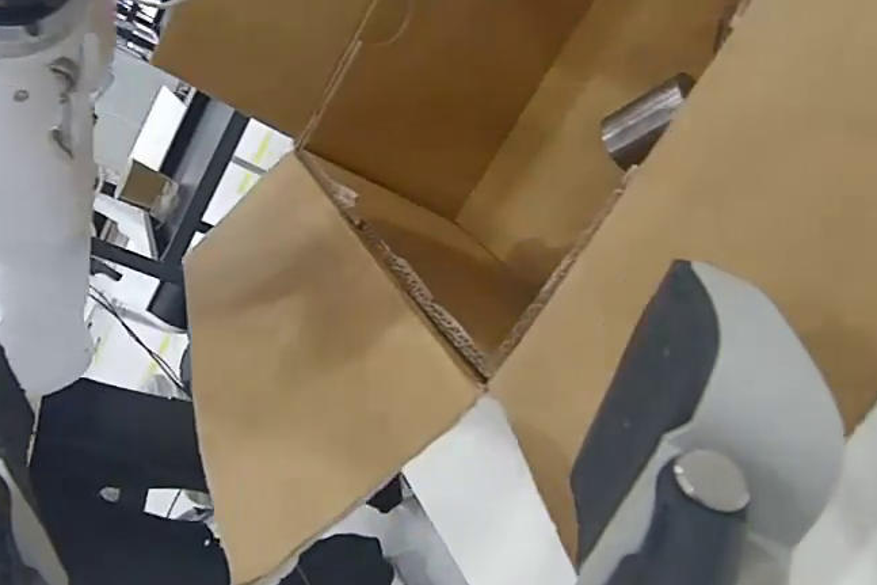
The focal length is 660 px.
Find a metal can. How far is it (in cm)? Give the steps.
Location: (643, 120)
Opposite edges: (608, 155), (688, 75)
Size in the image = √((688 - 608)² + (155 - 75)²) = 113 px
Actual size ≈ 6.2 cm
Distance from the camera = focal length × actual size / size in the image = 660 × 6.2 / 113 = 36.2 cm
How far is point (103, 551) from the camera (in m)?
1.03
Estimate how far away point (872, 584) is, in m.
0.24
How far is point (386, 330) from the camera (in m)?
0.27
